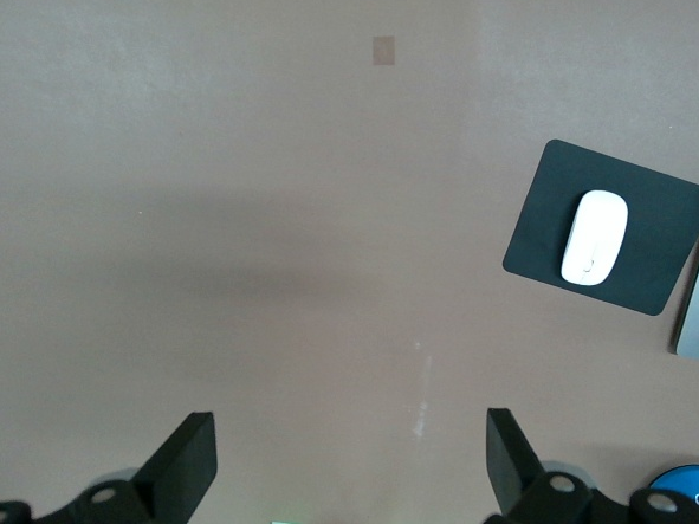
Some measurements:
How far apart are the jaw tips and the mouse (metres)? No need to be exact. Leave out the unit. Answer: 0.44
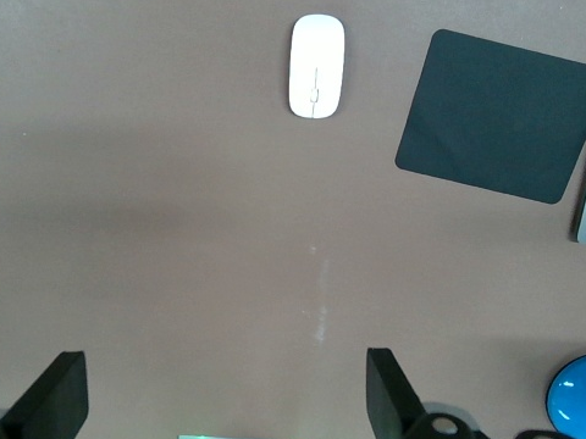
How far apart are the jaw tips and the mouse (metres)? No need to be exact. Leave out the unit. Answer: 0.42
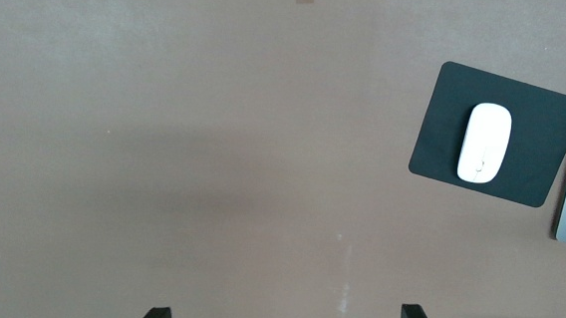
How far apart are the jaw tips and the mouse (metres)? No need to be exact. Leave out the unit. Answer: 0.44
